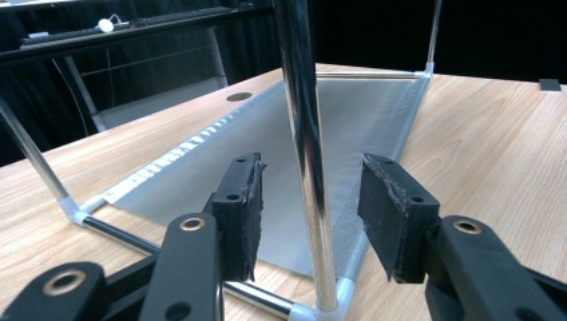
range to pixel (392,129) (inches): 14.2
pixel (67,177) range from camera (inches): 14.4
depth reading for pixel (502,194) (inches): 9.3
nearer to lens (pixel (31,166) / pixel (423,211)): pixel (423,211)
